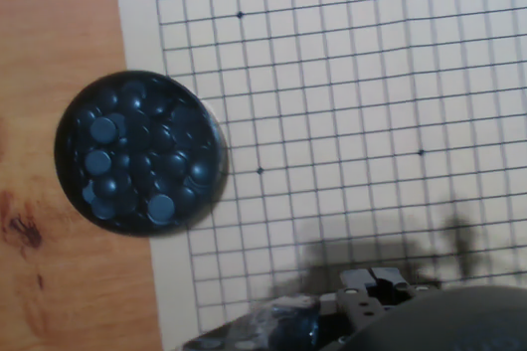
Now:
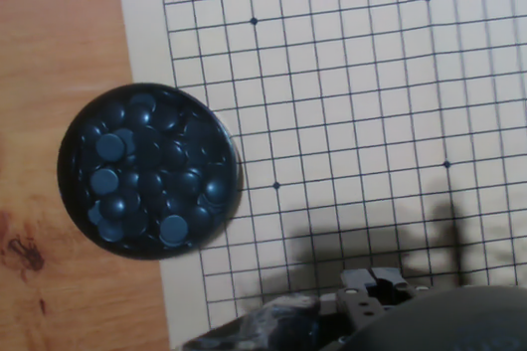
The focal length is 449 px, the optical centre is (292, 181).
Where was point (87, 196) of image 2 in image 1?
[81, 175]
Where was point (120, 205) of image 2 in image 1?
[112, 185]
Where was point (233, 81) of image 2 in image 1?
[220, 71]
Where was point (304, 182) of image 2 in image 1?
[286, 168]
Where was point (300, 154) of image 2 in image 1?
[283, 141]
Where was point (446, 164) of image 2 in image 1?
[421, 152]
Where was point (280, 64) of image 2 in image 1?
[265, 55]
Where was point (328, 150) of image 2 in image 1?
[309, 138]
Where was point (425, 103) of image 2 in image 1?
[400, 94]
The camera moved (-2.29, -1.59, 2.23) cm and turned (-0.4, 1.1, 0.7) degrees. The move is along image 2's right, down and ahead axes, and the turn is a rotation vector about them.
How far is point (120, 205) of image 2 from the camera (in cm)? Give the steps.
In image 1: (112, 185)
Lens distortion: small
Corrected for the turn = (112, 185) rotated by (0.4, -1.1, -0.7) degrees = (102, 184)
Parallax in y = 184 - 205 = -21 px
Pixels from centre = 184 - 181 = 3 px
Depth = (focal length · move down - pixels from centre · move ahead) / parallax = (449 · (-1.59) - 3 · 2.23) / (-21) = (-713.91 - 6.69) / (-21) = -720.6 / (-21) = 34.3 cm
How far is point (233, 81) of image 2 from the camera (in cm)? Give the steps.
In image 1: (220, 71)
Lens distortion: small
Corrected for the turn = (220, 71) rotated by (0.4, -1.1, -0.7) degrees = (210, 68)
Parallax in x = 210 - 233 = -23 px
Pixels from centre = 210 - 292 = -82 px
Depth = (focal length · move right - pixels from centre · move ahead) / parallax = (449 · (-2.29) - (-82) · 2.23) / (-23) = (-1028.21 - (-182.86)) / (-23) = -845.35 / (-23) = 36.8 cm
